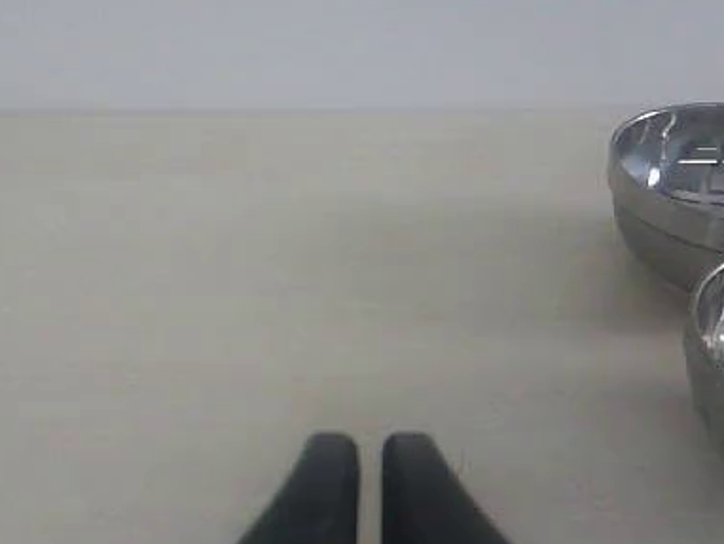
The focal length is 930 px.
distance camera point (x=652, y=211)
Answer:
44.2 cm
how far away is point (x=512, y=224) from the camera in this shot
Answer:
55.4 cm
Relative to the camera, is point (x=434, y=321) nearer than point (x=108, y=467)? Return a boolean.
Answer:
False
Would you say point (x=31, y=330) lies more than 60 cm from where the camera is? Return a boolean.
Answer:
False
